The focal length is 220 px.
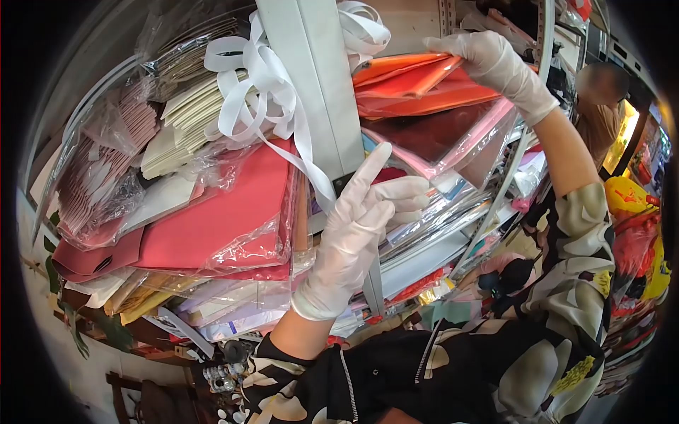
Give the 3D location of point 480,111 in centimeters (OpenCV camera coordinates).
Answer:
(23.5, -17.8, 30.0)

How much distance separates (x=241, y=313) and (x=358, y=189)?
48.5 cm

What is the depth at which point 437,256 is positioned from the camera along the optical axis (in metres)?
0.995

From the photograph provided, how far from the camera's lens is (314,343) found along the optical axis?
10.73 inches

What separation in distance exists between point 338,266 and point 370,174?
0.324 ft

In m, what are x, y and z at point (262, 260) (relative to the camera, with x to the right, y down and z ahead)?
(-0.068, 0.039, 0.161)

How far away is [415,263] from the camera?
2.995 ft

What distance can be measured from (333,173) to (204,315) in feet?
1.624

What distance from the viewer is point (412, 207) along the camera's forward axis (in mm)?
227

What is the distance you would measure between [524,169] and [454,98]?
0.652 meters

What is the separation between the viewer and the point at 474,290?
146.6 centimetres

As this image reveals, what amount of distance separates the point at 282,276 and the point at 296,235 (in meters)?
0.044

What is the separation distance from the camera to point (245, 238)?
164 millimetres

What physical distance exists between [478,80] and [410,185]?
16.8 centimetres

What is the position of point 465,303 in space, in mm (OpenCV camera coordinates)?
(938, 733, 1430)

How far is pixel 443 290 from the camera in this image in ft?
4.302

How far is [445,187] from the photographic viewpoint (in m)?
0.268

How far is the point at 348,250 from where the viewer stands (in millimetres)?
184
